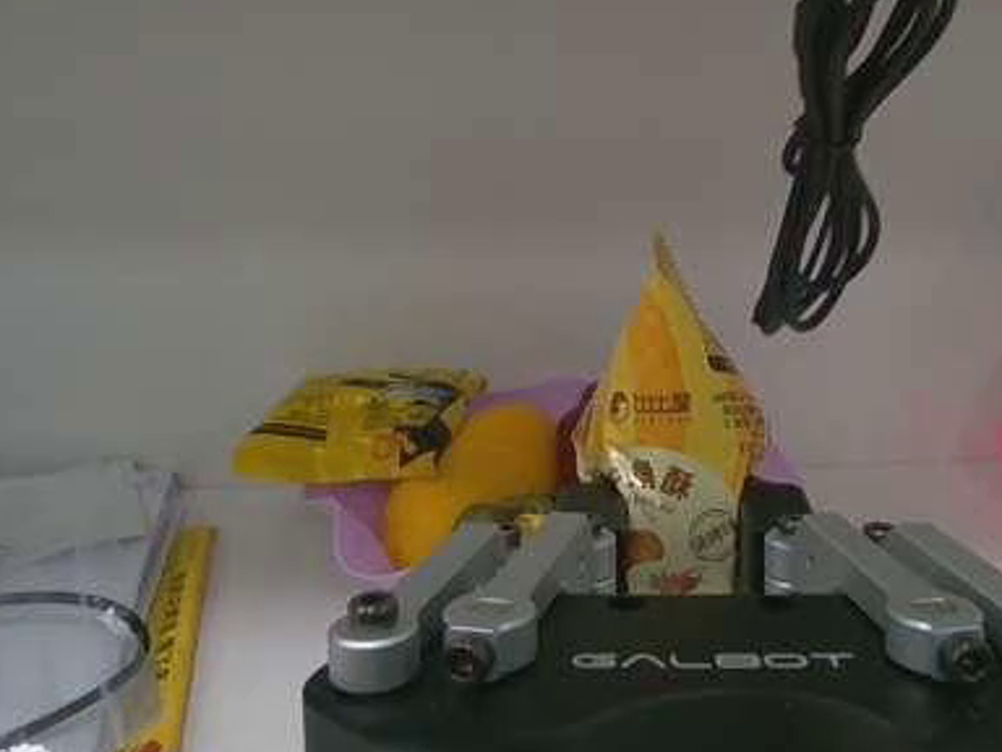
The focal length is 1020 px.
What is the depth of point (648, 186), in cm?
54.9
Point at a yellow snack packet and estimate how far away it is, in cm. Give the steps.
Location: (358, 426)
Edges: (252, 431), (461, 421)
Span in pixels = sqrt((461 - 252)**2 + (431 - 421)**2) = 209 px
Physical span ~ 9.1 cm
Distance from the camera = focal length * physical span / span in pixels = 1020 * 9.1 / 209 = 44.4 cm
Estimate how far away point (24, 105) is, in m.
0.50
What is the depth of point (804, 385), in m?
0.59
